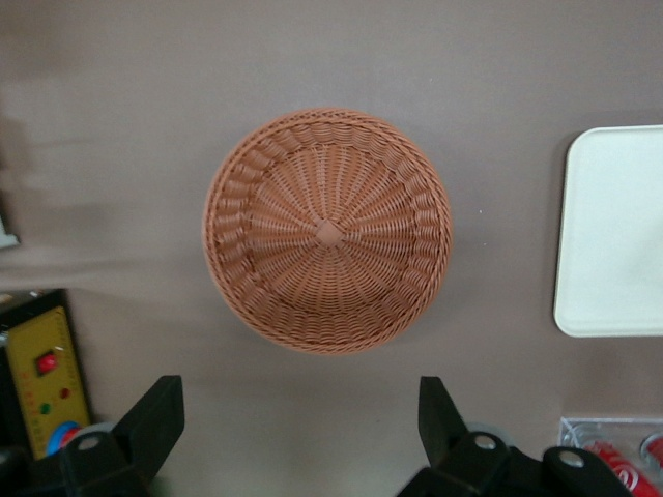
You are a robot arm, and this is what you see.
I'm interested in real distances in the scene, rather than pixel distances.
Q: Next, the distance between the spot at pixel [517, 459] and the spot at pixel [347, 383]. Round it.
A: around 49 centimetres
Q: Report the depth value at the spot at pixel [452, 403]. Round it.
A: around 12 centimetres
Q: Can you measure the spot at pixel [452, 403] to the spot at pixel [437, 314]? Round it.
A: around 44 centimetres
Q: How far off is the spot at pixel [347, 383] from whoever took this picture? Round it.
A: around 58 centimetres
